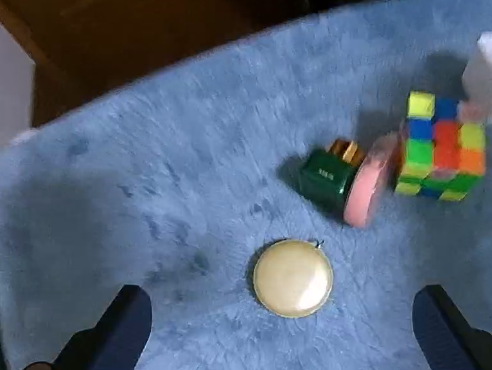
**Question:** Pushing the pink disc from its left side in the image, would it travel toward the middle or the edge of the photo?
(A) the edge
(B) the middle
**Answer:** A

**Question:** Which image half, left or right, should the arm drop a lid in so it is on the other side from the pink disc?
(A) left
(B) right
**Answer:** A

